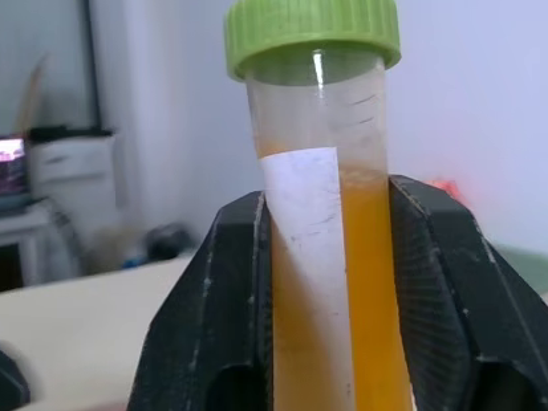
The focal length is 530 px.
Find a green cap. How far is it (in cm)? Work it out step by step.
Position in the image: (313, 9)
Edge pixels: (224, 32), (396, 18)
Apparent span = √((396 − 224)² + (32 − 18)²) = 173 px
Real span ≈ 3.0 cm
Depth = focal length × real span / apparent span = 530 × 3.0 / 173 = 9.2 cm
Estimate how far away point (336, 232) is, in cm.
8.6
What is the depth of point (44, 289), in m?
0.665
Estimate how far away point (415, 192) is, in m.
0.086
